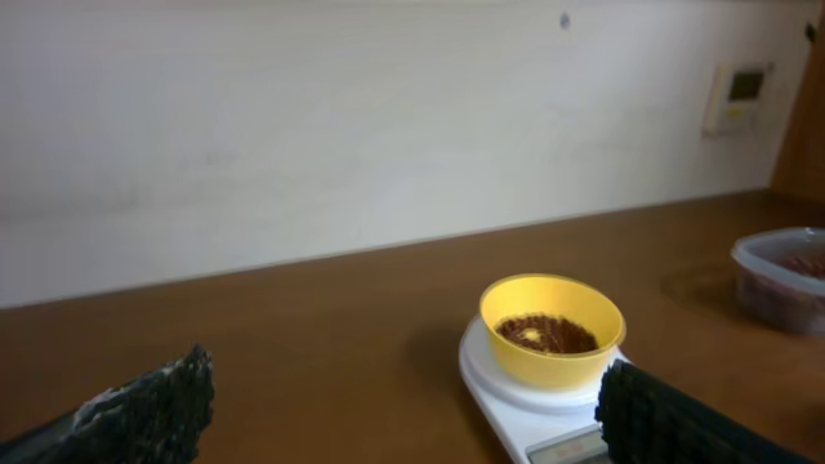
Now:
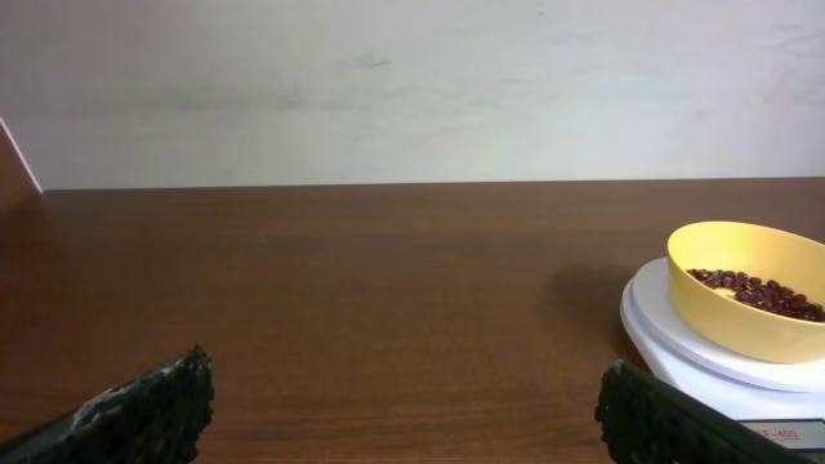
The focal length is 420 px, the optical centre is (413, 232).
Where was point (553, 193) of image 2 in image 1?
[405, 257]
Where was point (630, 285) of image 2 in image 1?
[463, 341]
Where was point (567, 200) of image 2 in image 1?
[417, 262]
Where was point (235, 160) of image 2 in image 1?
[70, 269]
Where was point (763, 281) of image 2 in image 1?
[558, 320]
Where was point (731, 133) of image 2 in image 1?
[536, 187]
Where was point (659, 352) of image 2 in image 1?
[486, 397]
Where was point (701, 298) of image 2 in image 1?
[504, 349]
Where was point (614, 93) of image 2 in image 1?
[441, 166]
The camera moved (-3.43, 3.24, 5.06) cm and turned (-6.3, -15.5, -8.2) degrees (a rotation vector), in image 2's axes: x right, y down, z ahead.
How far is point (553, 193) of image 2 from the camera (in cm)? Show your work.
Same point in image 1: (405, 257)
Lens distortion: small
With the camera's turn undone = (405, 257) rotated by (6.3, 15.5, 8.2) degrees = (520, 218)
Parallax in x = 520 − 553 = -33 px
Pixels from centre = 520 − 413 = 107 px
Depth = (focal length × move right − pixels from centre × move ahead) ÷ parallax = (420 × (-3.43) − 107 × 5.06) ÷ (-33) = (-1440.6 − 541.42) ÷ (-33) = -1982.02 ÷ (-33) = 60.1 cm
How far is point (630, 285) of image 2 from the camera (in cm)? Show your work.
Same point in image 1: (463, 341)
Lens distortion: small
With the camera's turn undone = (463, 341) rotated by (6.3, 15.5, 8.2) degrees = (568, 313)
Parallax in x = 568 − 630 = -62 px
Pixels from centre = 568 − 413 = 155 px
Depth = (focal length × move right − pixels from centre × move ahead) ÷ parallax = (420 × (-3.43) − 155 × 5.06) ÷ (-62) = (-1440.6 − 784.3) ÷ (-62) = -2224.9 ÷ (-62) = 35.9 cm
